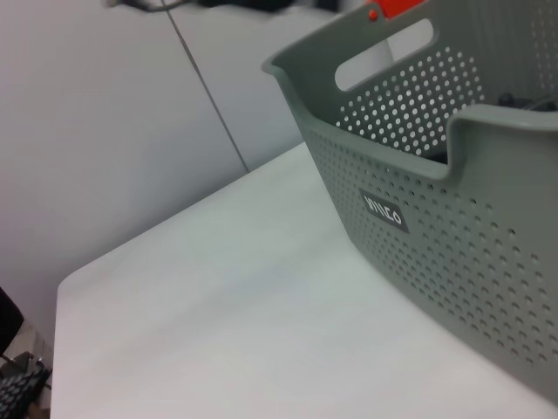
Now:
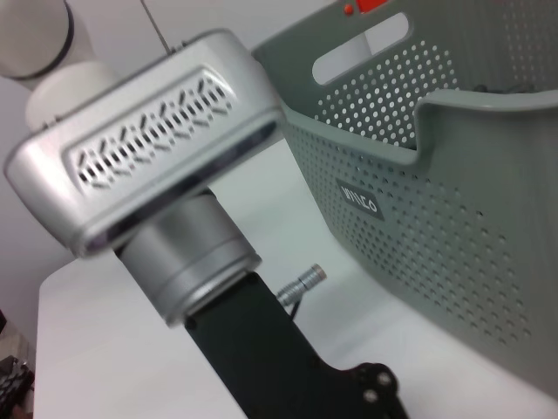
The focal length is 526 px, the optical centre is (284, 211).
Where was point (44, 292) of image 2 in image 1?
[62, 293]
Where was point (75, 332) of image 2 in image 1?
[92, 334]
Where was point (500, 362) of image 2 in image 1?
[527, 381]
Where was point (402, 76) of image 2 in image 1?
[426, 83]
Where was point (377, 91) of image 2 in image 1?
[400, 97]
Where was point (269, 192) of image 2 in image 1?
[288, 197]
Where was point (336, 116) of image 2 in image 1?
[358, 123]
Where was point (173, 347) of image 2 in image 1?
[190, 353]
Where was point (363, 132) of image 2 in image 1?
[385, 139]
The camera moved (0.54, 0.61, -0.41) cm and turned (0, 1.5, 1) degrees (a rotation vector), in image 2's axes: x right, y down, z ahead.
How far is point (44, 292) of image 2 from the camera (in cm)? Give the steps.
Same point in image 1: (62, 293)
Lens distortion: small
With the camera's turn undone = (62, 293) rotated by (0, -1.5, -1) degrees = (47, 298)
Disparity in y = 298 − 292 = 6 px, too small to triangulate
Depth by eye ≈ 70.6 cm
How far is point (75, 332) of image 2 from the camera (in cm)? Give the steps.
Same point in image 1: (92, 334)
Lens distortion: small
With the camera's turn undone = (92, 334) rotated by (0, -1.5, -1) degrees = (78, 339)
Disparity in y = 339 − 332 = 7 px, too small to triangulate
Depth by eye ≈ 58.4 cm
